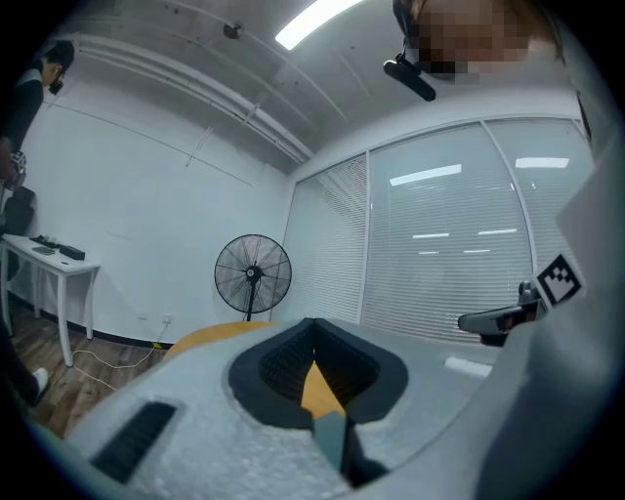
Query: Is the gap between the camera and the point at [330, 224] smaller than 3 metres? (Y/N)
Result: Y.
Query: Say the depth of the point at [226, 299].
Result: 1.22 metres.
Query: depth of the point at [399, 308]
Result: 0.81 metres.
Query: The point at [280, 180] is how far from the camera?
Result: 2.21 metres.
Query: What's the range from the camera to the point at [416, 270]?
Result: 0.81 metres.
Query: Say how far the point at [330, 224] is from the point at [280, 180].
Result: 1.34 metres.
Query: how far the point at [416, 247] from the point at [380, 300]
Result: 0.43 metres.
